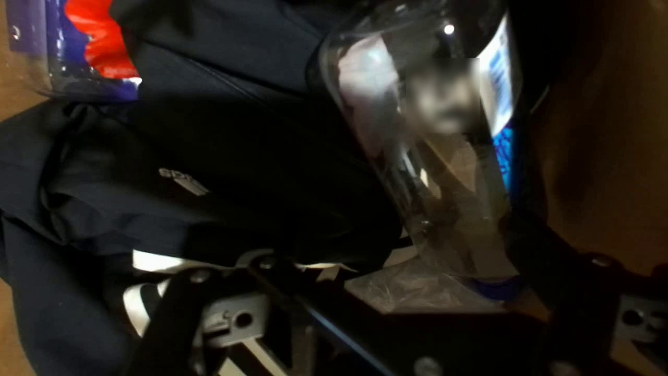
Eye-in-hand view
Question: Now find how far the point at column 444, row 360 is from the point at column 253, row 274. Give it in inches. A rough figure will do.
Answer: It's about 2 in.

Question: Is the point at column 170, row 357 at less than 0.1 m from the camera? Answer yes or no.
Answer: Yes.

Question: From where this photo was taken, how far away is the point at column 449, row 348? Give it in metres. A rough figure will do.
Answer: Roughly 0.08 m.

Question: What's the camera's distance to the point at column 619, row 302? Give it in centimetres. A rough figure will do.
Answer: Approximately 9 cm.

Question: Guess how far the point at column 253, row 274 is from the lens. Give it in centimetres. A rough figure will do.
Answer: It's 11 cm away.

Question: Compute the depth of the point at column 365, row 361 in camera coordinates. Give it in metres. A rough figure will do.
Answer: Depth: 0.08 m.

